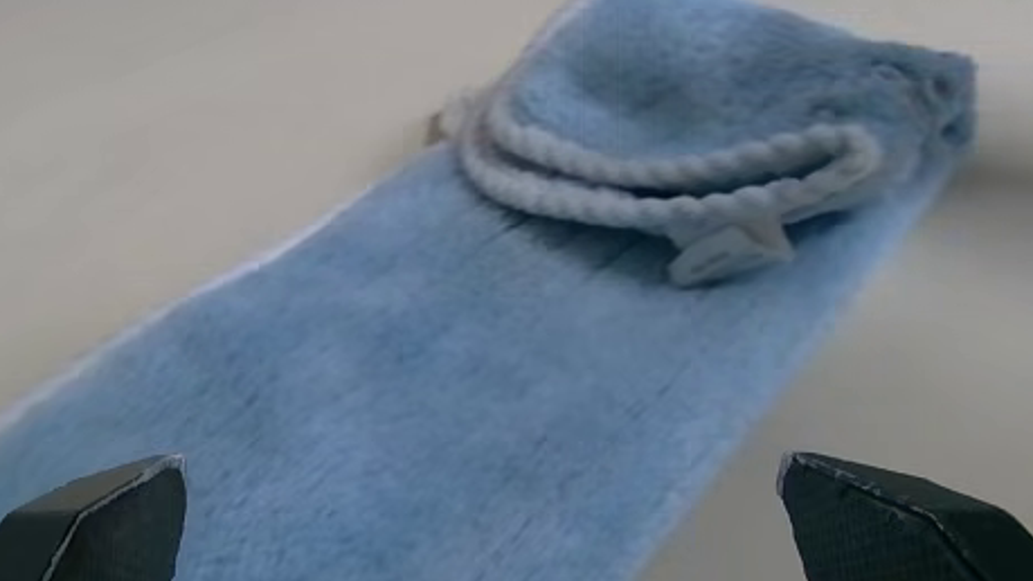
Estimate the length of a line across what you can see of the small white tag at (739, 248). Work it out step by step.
Real size ≈ 2.8 cm
Edges: (669, 270), (783, 235)
Apparent size = √((783 − 669)² + (270 − 235)²) = 119 px
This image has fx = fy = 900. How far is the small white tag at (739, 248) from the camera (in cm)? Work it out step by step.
Depth = focal length × real size ÷ apparent size = 900 × 2.8 ÷ 119 = 21.2 cm
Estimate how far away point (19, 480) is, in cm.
15.9
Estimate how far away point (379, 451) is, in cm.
16.2
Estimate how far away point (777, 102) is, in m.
0.229
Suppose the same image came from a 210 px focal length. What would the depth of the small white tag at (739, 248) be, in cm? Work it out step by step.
Depth = focal length × real size ÷ apparent size = 210 × 2.8 ÷ 119 = 4.9 cm
